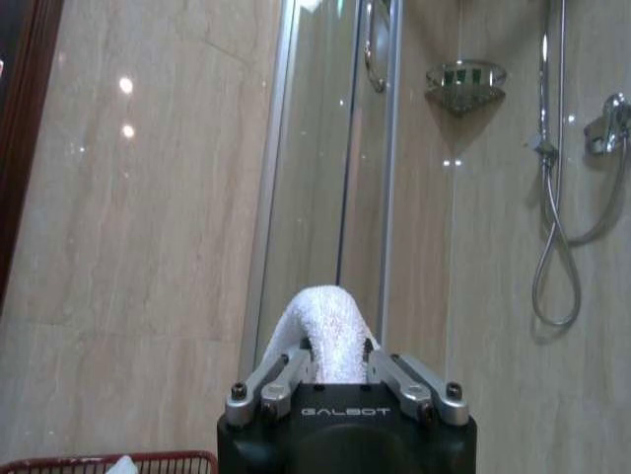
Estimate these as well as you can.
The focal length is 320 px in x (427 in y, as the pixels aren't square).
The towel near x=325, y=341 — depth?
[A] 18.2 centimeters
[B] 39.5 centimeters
[A]
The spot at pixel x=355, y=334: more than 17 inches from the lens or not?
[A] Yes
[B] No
[B]
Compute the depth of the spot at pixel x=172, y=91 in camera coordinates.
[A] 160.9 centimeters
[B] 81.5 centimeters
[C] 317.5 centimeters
[B]
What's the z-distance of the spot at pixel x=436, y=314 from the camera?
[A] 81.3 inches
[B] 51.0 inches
[B]
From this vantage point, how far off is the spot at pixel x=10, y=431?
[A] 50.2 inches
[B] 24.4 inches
[B]
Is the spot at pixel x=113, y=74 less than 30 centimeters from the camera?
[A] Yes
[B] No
[B]
